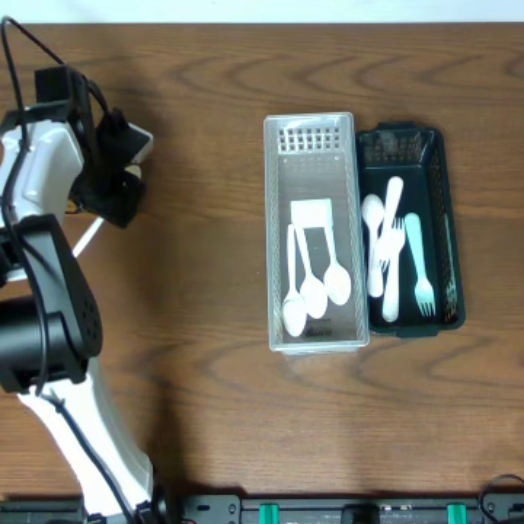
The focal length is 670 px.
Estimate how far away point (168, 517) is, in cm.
70.6
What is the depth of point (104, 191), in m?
0.828
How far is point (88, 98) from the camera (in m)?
0.786
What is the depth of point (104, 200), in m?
0.849
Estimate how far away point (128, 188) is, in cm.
85.4
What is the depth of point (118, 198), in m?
0.851
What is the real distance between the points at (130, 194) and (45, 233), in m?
0.353
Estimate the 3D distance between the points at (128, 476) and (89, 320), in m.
0.189
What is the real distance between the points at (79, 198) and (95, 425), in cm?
35.8
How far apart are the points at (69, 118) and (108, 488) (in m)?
0.366
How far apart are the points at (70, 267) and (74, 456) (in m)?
0.188
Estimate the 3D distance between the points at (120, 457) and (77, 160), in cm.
29.7
